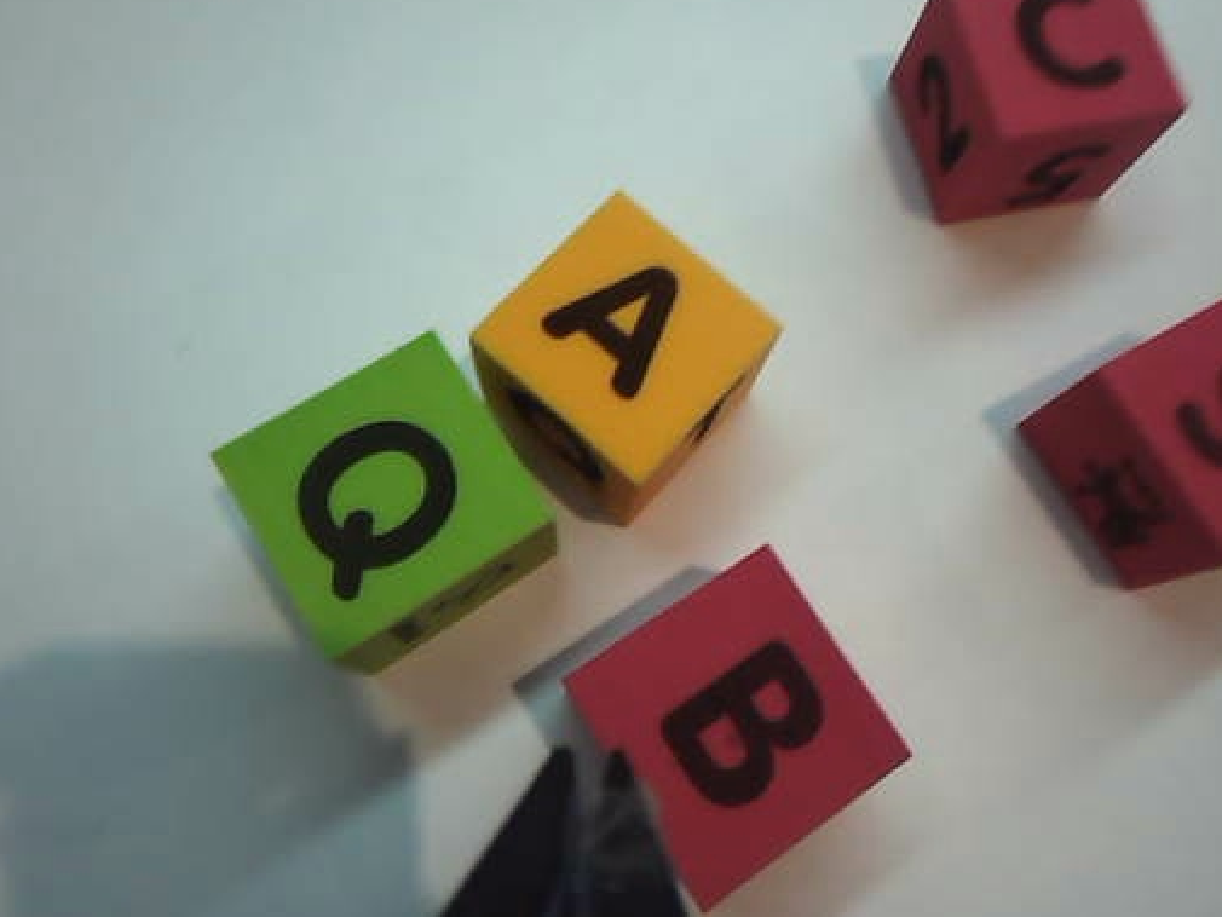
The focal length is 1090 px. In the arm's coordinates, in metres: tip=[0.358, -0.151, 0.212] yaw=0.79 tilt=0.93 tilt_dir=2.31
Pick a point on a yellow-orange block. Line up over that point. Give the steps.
Yellow-orange block: pixel (627, 354)
Where the gripper would land: (592, 824)
Gap right in the picture ≈ 0.002 m
Gap up in the picture ≈ 0.093 m
Picture right, in the arm's axes = (cos(yaw), sin(yaw)) = (cos(0.79), sin(0.79)) = (0.704, 0.710)
Picture up, in the arm's axes = (-sin(yaw), cos(yaw)) = (-0.710, 0.704)
Move = gap right × picture right + gap up × picture up = 0.002 × (0.704, 0.710) + 0.093 × (-0.710, 0.704) = (-0.065, 0.067) m
Goal = tip + move = (0.358, -0.151) + (-0.065, 0.067) = (0.293, -0.084) m
Length of the move = √((-0.065)² + 0.067²) = 0.093 m
Lined up before moving (within 0.02 m)? 0.093 ≥ 0.02, so no
